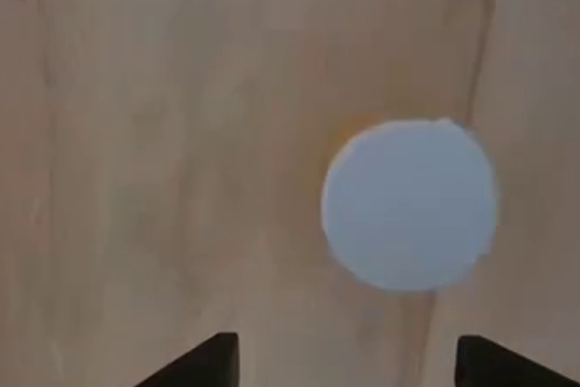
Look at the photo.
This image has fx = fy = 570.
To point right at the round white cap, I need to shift 1 centimetre to the right and 4 centimetres up.
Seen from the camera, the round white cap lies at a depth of 9 centimetres.
